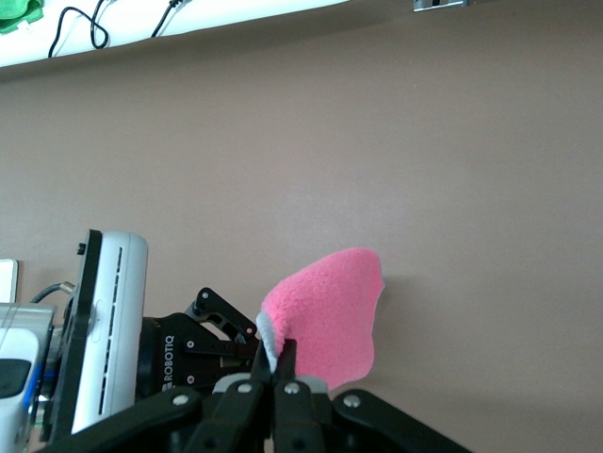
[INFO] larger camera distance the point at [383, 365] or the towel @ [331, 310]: point at [383, 365]
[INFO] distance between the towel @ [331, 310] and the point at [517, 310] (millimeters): 398
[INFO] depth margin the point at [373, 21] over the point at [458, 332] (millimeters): 97
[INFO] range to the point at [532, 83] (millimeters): 504
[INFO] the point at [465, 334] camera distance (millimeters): 482
